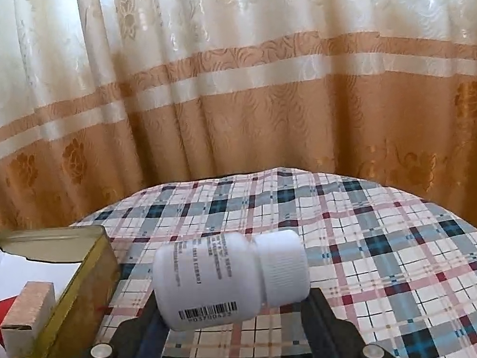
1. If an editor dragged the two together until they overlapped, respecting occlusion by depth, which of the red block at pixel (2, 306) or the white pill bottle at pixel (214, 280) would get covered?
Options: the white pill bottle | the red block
the red block
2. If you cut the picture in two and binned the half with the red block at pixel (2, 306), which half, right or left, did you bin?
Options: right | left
left
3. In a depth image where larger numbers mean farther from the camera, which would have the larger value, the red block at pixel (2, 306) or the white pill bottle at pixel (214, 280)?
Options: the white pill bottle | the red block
the red block
